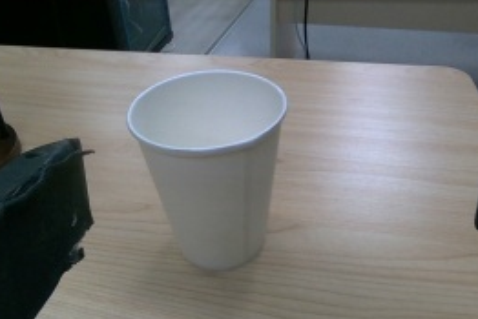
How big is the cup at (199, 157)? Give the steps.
Actual size ≈ 10.1 cm
Edges: (183, 252), (214, 70)
Size in pixels = √((214 − 183)² + (252 − 70)²) = 185 px
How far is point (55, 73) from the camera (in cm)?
43.9
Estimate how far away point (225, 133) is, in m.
0.23
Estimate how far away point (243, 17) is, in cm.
262.7
